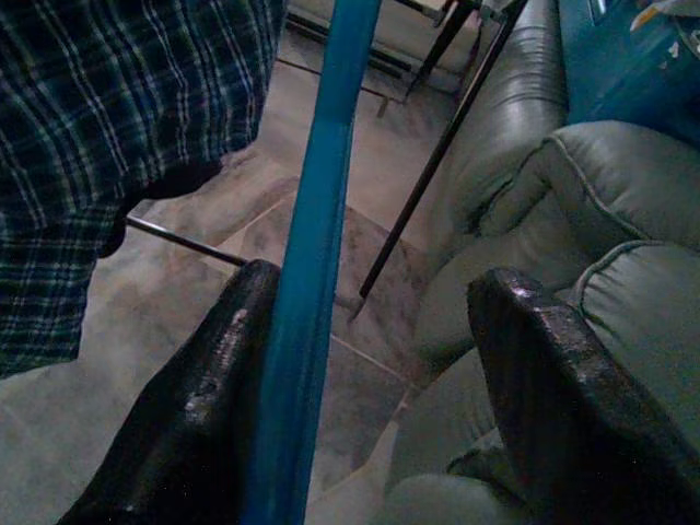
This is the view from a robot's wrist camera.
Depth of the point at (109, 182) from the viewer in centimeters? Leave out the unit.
21.0
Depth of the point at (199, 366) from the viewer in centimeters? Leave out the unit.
6.3
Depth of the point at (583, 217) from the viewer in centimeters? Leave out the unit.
44.1
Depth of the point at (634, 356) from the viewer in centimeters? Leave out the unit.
31.4
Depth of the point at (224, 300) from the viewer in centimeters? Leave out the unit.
7.7
